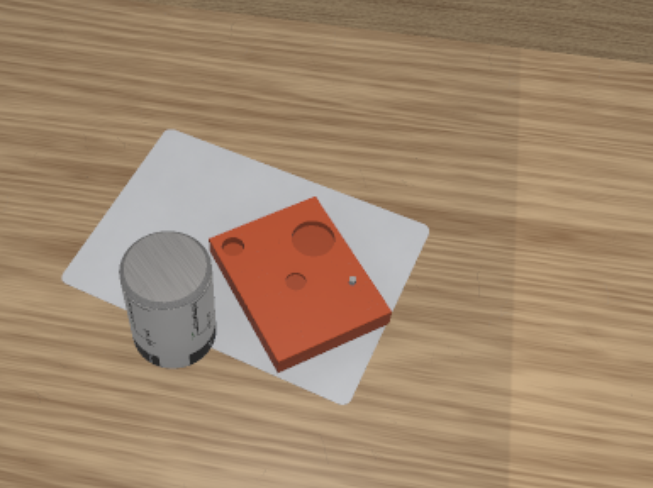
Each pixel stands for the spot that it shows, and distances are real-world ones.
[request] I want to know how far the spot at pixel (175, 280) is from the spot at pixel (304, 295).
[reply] 0.14 meters
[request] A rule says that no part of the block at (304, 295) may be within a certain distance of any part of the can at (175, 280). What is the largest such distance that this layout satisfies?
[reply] 0.03 meters
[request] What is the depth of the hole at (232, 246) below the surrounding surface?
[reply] 0.01 meters
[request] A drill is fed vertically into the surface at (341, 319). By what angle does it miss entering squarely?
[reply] 0°
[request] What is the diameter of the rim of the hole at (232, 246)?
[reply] 0.02 meters
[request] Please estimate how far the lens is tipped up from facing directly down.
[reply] 34°
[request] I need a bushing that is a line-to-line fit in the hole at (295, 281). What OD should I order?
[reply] 0.02 meters
